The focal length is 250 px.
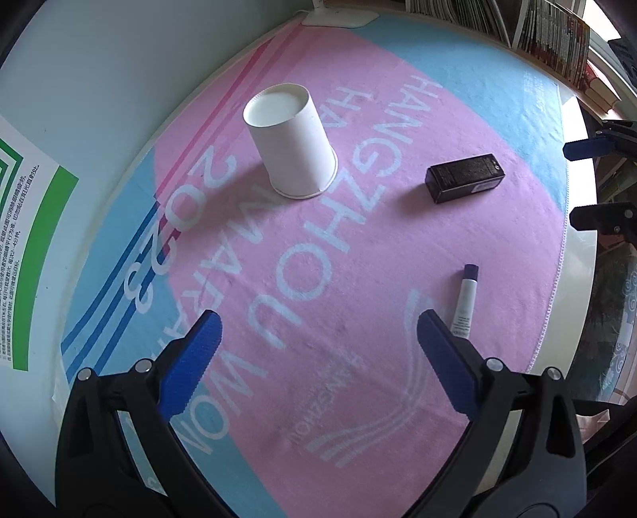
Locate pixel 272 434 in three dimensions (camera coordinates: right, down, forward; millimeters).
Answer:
(-41, 160, 165)

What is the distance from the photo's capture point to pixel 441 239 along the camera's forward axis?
189 millimetres

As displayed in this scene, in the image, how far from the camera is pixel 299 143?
16.9 cm

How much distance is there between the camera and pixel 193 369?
0.256 ft

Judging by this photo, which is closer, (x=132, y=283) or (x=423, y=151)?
(x=423, y=151)

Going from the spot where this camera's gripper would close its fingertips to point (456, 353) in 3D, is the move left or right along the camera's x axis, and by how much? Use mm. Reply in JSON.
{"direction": "right", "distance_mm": 49}

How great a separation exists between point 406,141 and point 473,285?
0.155 metres

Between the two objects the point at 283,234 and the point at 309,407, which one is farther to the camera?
the point at 283,234

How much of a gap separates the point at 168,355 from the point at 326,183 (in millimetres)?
190

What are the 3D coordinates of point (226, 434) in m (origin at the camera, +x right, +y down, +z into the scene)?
(-0.087, 0.174, 0.170)

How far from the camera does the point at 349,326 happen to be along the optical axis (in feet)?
0.604

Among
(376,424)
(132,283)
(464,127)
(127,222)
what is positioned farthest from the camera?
(127,222)

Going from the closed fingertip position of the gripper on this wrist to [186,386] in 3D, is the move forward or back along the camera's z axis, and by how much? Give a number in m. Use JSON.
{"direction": "back", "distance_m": 0.060}

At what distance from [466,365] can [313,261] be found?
0.153 metres

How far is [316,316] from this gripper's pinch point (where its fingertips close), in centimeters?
6.4

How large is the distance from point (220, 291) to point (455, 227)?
219 mm

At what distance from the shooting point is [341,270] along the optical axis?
0.652ft

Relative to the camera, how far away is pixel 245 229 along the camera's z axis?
0.228m

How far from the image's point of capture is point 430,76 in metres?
0.251

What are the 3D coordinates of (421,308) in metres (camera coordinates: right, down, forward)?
(0.080, 0.046, 0.177)

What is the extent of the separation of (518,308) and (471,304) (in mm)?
56

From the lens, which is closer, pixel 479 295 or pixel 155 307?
pixel 479 295

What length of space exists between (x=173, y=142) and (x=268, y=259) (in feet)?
0.867

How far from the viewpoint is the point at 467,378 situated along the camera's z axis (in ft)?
0.204

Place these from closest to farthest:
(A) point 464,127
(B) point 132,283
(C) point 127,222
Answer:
(A) point 464,127, (B) point 132,283, (C) point 127,222

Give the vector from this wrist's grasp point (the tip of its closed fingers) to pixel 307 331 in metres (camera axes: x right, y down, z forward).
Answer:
(-0.009, 0.031, 0.059)

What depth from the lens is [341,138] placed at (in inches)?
9.42
